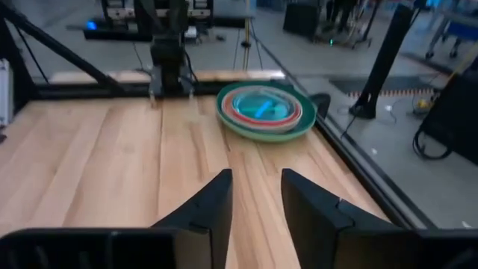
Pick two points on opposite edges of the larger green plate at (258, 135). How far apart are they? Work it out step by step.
Physical size ≈ 23.9 cm
Edges: (216, 108), (315, 114)
Size in the image = √((315 − 216)² + (114 − 108)²) = 99 px
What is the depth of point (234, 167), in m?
0.482
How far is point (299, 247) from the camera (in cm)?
8.6
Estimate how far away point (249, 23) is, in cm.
113.7
